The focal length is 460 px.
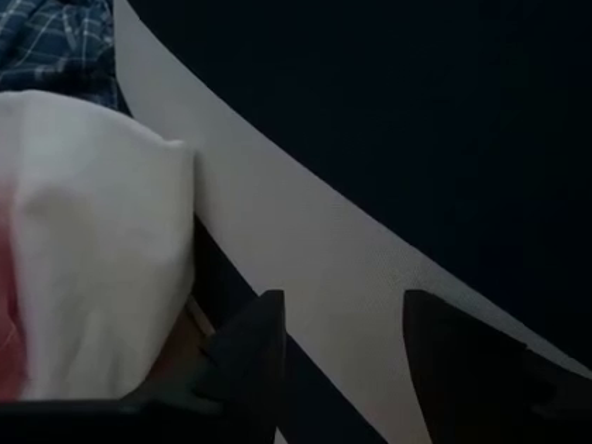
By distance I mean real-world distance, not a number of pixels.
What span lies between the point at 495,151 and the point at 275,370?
0.062 metres

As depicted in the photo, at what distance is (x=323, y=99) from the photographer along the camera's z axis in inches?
5.10

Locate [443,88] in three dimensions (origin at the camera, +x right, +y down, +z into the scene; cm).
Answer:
(3.2, -2.9, 10.0)

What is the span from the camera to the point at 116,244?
176 millimetres

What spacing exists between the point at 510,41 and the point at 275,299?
6.9 cm

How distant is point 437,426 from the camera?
85 mm

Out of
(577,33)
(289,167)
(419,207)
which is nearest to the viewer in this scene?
(577,33)

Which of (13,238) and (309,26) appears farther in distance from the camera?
(13,238)

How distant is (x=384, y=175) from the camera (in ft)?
0.386

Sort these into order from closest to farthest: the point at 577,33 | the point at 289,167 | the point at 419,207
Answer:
the point at 577,33 < the point at 419,207 < the point at 289,167

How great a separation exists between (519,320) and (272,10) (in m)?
0.108

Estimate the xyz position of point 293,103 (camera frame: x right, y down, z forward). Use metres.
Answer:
(-0.001, -0.036, 0.140)

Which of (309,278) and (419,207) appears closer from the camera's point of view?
(419,207)

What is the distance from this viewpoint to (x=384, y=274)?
12.5 cm

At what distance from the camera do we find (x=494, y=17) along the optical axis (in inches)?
3.51

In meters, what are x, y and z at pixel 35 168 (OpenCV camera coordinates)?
(-0.093, -0.019, 0.164)

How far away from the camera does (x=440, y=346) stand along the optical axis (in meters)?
0.082

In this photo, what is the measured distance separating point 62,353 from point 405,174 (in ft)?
0.468

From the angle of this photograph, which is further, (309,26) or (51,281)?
(51,281)

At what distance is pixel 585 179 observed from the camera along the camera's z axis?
0.082 meters

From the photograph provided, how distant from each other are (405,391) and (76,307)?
12.2cm

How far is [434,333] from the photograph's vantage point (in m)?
0.085

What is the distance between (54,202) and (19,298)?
41mm
